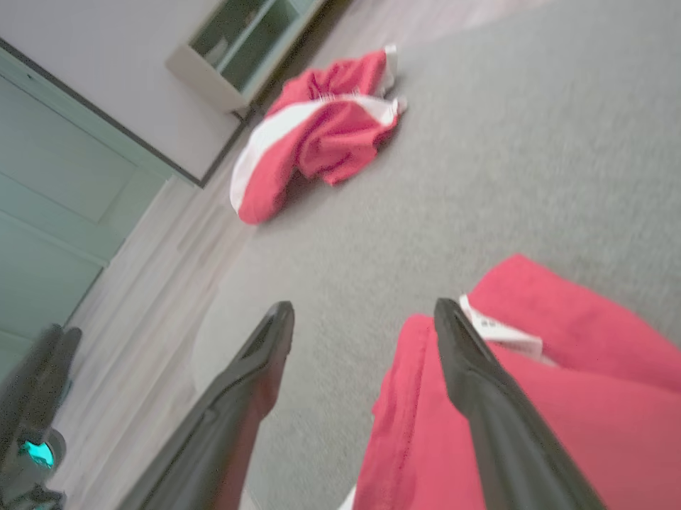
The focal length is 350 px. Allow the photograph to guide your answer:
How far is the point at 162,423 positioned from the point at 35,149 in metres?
2.038

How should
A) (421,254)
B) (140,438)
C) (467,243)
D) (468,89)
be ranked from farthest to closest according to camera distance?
(140,438) → (468,89) → (421,254) → (467,243)

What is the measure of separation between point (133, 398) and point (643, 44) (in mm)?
1717

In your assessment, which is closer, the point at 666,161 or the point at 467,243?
the point at 666,161

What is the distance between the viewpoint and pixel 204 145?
2113 millimetres

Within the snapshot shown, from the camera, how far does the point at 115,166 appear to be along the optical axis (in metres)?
2.454

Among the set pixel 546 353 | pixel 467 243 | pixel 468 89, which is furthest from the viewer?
pixel 468 89

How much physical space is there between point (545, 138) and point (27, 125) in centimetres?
285.8

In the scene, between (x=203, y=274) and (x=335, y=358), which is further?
(x=203, y=274)

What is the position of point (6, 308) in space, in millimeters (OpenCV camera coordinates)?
(-2186, 349, 2302)

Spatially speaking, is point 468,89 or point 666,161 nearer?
point 666,161

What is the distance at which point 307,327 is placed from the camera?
279 mm

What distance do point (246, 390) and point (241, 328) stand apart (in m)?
0.298

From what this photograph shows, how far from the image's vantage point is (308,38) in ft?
7.442

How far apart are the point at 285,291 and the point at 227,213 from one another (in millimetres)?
1481

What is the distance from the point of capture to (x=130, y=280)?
88.23 inches

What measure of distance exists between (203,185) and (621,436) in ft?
7.499

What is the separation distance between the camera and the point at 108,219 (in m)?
2.499

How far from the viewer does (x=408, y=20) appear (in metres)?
1.405

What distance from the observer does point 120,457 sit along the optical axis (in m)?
1.230

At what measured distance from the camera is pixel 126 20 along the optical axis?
5.872 feet

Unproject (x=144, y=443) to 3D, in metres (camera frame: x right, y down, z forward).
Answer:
(-0.670, 0.642, 1.164)

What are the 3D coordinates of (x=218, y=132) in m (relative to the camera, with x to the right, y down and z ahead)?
(-0.712, -0.714, 2.137)
